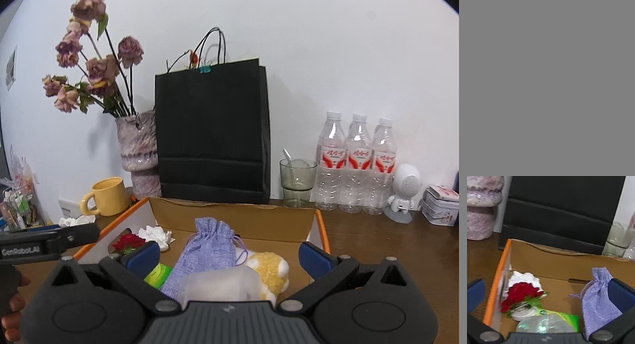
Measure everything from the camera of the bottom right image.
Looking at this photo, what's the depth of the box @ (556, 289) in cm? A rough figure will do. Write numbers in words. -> thirty-eight centimetres
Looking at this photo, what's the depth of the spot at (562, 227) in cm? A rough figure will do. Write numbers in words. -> forty-five centimetres
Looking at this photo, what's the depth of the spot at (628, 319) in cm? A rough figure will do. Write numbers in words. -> seven centimetres
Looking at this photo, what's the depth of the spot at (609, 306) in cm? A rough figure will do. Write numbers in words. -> twenty-nine centimetres
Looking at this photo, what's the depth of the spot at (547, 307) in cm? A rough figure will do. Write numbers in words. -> thirty-three centimetres
